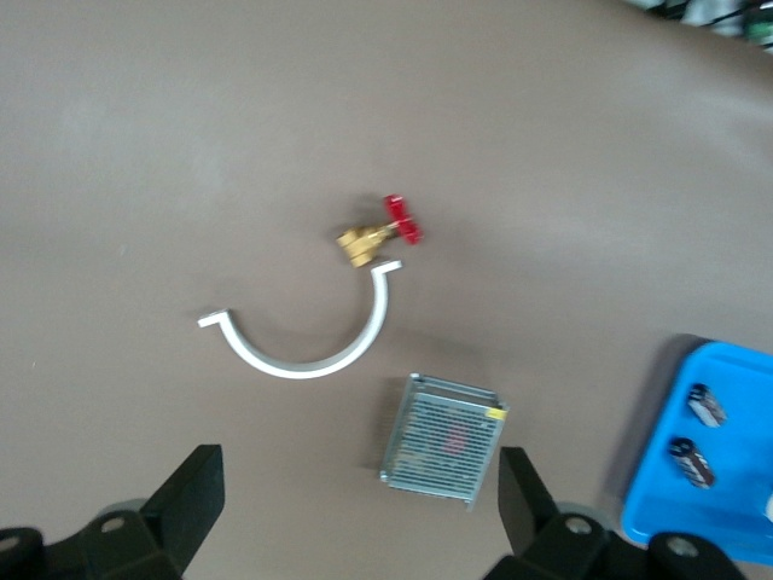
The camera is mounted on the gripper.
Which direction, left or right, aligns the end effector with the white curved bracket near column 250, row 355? Left!
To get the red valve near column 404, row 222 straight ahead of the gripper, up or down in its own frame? Go up.
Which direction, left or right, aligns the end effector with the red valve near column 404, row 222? Right!
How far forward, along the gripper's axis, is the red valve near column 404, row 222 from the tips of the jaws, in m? Still 0.280 m.
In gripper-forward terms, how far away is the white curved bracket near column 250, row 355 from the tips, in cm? The white curved bracket near column 250, row 355 is 29.1 cm ahead.
